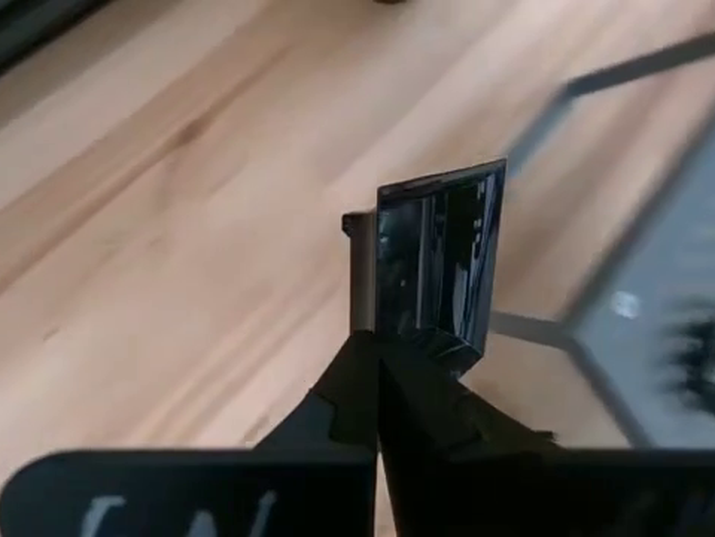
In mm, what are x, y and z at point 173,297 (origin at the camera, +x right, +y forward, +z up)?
(-92, 236, -15)

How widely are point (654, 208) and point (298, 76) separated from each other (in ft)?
0.593

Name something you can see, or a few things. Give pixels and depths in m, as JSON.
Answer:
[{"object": "square black plate", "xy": [438, 257], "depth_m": 0.125}]

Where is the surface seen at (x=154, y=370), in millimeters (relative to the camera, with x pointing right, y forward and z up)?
(-101, 233, -51)

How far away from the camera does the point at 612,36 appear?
1.230ft

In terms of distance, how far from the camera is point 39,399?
208mm

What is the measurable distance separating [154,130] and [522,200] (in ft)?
0.788

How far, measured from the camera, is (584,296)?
0.180 metres

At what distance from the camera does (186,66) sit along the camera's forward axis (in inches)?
9.15

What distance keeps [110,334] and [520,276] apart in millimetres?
261

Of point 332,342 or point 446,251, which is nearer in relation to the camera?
point 446,251

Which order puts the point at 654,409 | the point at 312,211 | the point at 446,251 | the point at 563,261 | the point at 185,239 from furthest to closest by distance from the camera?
the point at 563,261
the point at 312,211
the point at 185,239
the point at 654,409
the point at 446,251

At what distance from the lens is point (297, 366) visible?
0.269m

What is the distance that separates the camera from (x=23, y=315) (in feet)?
0.665

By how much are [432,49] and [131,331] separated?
0.780ft

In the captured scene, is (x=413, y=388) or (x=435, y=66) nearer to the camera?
(x=413, y=388)

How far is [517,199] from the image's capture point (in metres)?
0.338

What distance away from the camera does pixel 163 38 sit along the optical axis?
0.227 meters
